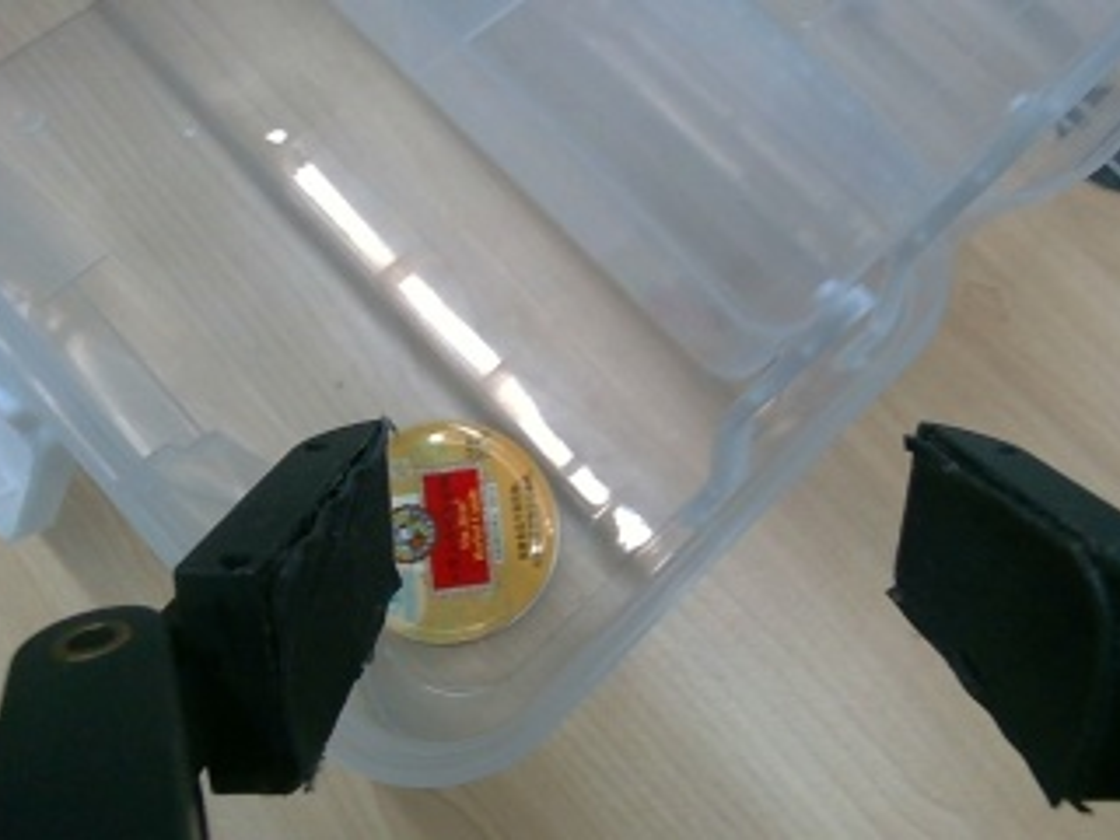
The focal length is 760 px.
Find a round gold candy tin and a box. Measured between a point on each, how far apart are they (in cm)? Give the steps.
Round gold candy tin: at (474, 523), depth ≈ 23.9 cm
Box: at (572, 222), depth ≈ 29.4 cm
Gap across the image ≈ 11.3 cm
Depth gap = 29.4 − 23.9 = 5.5 cm
Total distance = √(gap across the image² + depth gap²) = √(11.3² + 5.5²) = 12.6 cm
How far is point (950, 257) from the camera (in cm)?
30.2
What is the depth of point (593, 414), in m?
0.276
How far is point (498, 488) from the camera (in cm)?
24.2
